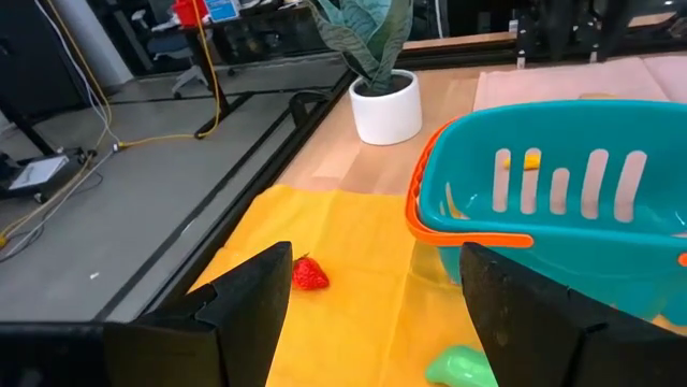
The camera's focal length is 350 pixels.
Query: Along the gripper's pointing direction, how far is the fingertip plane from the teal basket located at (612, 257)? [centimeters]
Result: approximately 6.6 cm
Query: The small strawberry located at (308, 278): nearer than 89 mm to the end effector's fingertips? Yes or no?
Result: no
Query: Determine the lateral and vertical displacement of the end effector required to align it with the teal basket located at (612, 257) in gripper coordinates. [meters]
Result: 0.132 m right, 0.038 m down
